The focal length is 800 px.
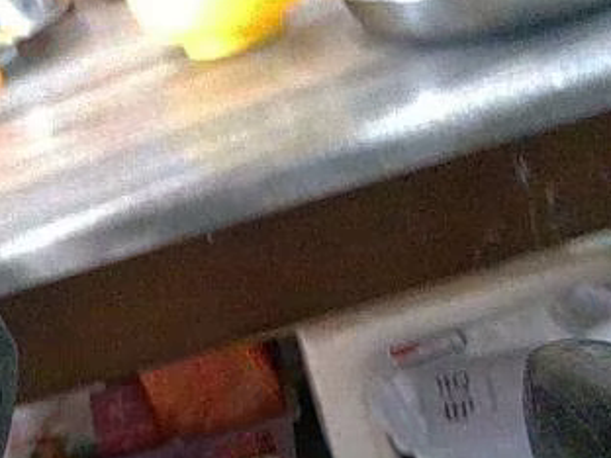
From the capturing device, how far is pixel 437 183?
0.330 m

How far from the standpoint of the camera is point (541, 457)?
0.333ft

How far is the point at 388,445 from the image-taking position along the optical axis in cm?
81.8

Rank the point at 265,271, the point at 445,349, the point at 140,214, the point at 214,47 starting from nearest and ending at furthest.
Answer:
the point at 140,214, the point at 265,271, the point at 214,47, the point at 445,349

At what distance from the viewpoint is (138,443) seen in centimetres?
92.9

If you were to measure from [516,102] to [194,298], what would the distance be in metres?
0.146

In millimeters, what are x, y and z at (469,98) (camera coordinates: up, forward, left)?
(46, 299, -58)

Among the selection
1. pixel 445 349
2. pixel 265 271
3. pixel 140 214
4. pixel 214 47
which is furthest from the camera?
pixel 445 349

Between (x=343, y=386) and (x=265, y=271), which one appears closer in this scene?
(x=265, y=271)

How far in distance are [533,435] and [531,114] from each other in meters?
0.212

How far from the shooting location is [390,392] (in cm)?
83.0

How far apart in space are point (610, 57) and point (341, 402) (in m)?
0.678

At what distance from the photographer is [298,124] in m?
0.316

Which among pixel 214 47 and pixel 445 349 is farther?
pixel 445 349

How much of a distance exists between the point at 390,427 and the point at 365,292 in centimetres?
47.8

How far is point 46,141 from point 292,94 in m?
0.124

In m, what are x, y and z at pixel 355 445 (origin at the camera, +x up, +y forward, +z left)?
(-0.266, 0.963, -0.060)

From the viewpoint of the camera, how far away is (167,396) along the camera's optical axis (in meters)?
0.924

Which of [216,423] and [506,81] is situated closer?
[506,81]

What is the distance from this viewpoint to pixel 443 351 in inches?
34.11

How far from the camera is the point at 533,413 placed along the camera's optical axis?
10.3cm

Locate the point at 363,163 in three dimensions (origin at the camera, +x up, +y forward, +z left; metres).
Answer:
(0.023, 0.293, -0.020)

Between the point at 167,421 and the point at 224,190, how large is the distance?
0.711 metres
